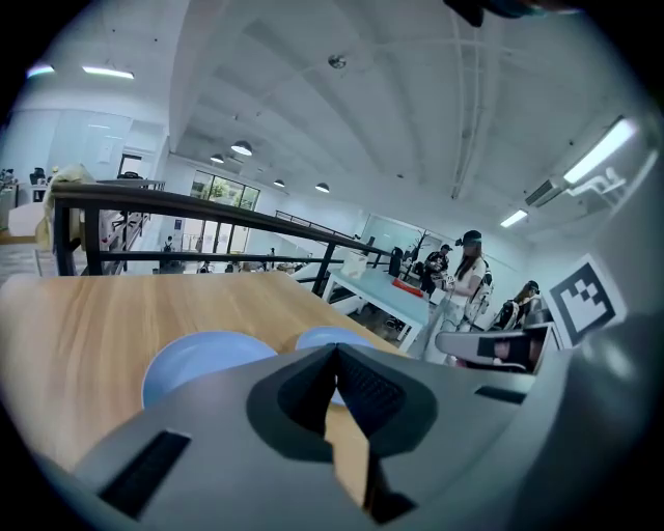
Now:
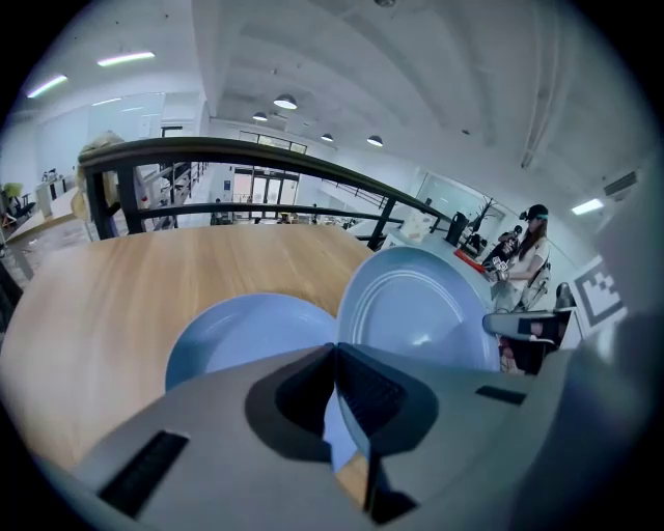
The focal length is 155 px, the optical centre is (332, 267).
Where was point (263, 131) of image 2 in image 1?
[218, 172]
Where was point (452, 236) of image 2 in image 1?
[393, 268]
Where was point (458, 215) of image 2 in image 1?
[395, 249]
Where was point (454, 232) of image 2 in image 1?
[394, 264]
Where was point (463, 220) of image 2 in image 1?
[400, 253]
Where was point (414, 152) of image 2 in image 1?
[357, 197]
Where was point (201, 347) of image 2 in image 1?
[169, 373]
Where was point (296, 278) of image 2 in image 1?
[242, 320]
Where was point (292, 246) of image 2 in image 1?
[239, 292]
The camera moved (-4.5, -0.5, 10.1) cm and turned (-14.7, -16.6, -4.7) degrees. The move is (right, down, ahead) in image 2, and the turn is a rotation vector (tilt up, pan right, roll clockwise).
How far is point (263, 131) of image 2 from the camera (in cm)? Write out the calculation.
Match in image 1: (218, 172)
Lens distortion: too large to triangulate
Depth ≈ 430.5 cm
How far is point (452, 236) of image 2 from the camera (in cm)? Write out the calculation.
Match in image 1: (393, 268)
Lens distortion: too large to triangulate
Depth ≈ 183.7 cm
